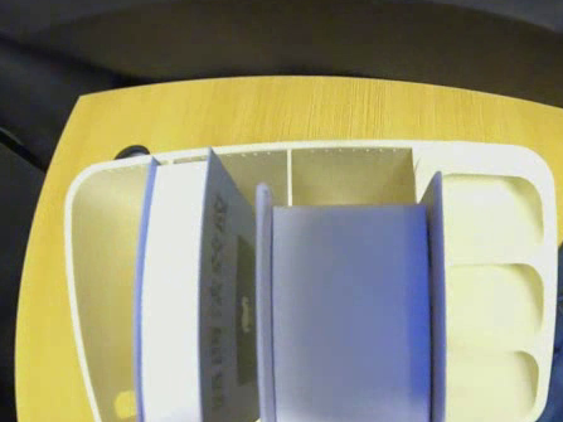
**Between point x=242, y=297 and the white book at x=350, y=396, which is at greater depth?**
Point x=242, y=297.

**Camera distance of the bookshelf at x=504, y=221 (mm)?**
Around 228 millimetres.

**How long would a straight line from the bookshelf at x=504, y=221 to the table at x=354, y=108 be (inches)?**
Around 10.9 inches.

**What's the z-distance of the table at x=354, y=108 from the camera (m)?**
Around 0.458 metres.

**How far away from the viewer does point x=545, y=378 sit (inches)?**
Around 7.9 inches.

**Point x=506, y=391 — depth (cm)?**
Around 20.8 centimetres.

